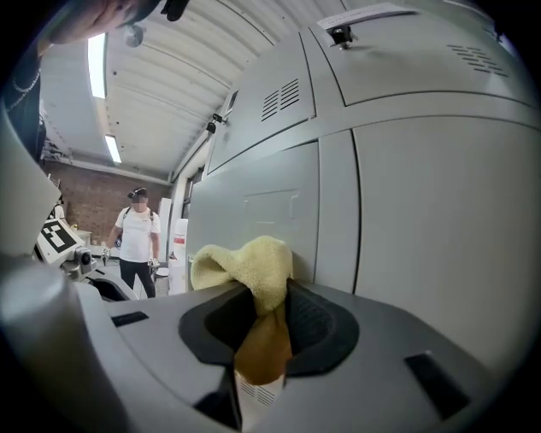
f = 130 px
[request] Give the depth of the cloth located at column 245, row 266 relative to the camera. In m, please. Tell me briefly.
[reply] 0.093 metres, roughly.
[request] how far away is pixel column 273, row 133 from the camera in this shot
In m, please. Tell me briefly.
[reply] Roughly 0.147 metres.
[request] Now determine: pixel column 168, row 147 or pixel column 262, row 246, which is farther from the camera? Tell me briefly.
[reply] The more distant is pixel column 168, row 147.
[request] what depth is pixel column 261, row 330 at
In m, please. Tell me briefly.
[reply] It's 0.089 metres away.
